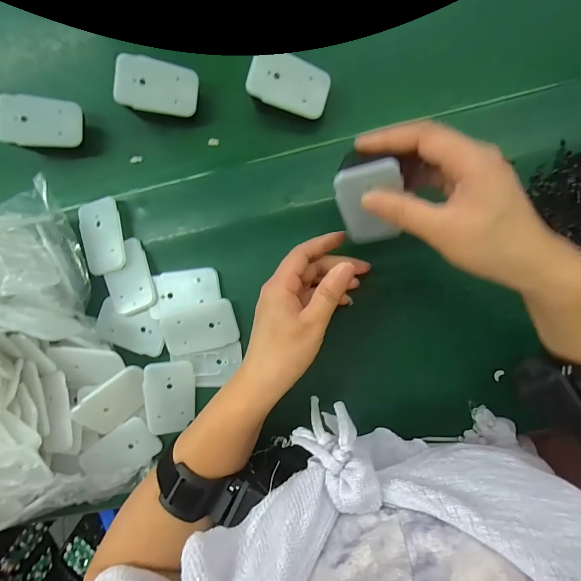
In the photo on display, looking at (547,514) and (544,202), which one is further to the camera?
(544,202)

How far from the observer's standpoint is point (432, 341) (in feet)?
1.03

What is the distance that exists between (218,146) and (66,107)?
0.457 feet

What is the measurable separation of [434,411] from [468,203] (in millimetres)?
199

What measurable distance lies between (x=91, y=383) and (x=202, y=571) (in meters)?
0.21

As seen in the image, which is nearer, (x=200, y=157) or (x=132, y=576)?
(x=132, y=576)

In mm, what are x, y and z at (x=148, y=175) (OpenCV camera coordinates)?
(-142, -115, 338)

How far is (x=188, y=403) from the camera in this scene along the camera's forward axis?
0.32 meters

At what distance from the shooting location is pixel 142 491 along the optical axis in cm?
27.2

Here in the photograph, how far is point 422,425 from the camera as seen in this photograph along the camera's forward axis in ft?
1.02

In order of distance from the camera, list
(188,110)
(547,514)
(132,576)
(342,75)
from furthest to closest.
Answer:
(342,75) → (188,110) → (132,576) → (547,514)

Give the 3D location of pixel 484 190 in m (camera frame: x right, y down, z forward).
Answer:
(0.111, -0.057, 0.191)

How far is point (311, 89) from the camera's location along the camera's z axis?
29.2 centimetres

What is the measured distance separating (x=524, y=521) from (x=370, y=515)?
71 millimetres

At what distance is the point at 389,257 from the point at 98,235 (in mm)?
274

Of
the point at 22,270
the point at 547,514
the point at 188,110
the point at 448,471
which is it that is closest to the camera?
the point at 547,514

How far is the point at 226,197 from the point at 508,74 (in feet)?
1.82

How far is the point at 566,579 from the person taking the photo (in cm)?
13.2

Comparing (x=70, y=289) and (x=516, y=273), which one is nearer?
(x=516, y=273)

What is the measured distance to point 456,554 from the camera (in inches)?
5.97

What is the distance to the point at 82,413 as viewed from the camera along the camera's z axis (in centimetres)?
29.5

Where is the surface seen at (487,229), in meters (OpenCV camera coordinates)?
(0.113, -0.035, 0.194)

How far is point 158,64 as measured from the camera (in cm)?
29.1
